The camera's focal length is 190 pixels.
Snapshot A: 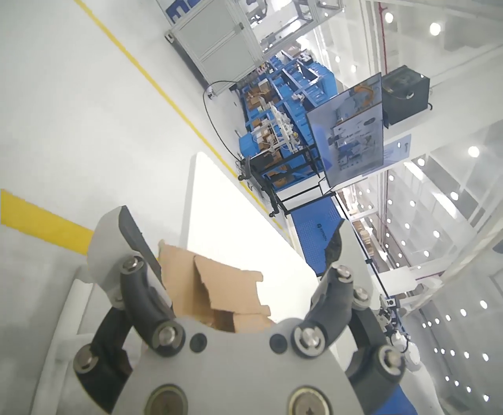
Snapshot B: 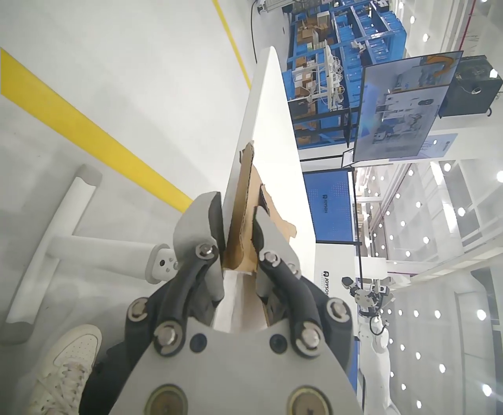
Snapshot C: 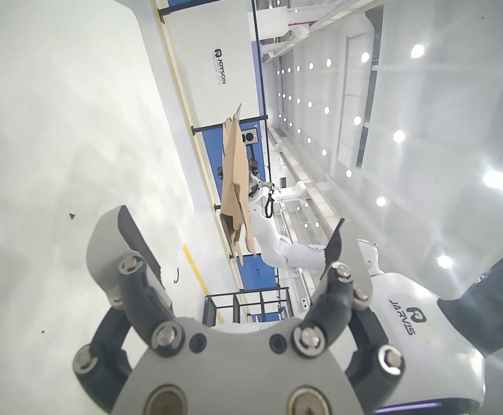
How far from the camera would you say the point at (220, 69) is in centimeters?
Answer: 246
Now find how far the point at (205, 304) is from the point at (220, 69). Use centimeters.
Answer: 315
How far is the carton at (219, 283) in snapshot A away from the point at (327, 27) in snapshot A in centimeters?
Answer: 713
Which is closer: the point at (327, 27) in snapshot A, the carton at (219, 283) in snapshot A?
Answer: carton at (219, 283) in snapshot A
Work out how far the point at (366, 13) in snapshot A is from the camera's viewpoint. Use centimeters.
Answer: 353
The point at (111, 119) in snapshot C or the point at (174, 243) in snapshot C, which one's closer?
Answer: point at (111, 119) in snapshot C
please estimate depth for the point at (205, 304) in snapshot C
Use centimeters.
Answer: 245
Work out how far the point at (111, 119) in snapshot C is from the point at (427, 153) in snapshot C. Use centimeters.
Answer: 485
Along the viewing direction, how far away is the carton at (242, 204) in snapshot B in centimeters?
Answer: 13
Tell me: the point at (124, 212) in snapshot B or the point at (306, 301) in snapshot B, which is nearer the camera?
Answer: point at (306, 301) in snapshot B
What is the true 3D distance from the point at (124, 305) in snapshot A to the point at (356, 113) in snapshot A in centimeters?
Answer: 272
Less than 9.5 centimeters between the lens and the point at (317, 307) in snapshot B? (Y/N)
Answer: Y
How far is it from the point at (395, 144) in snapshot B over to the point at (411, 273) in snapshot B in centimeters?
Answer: 436
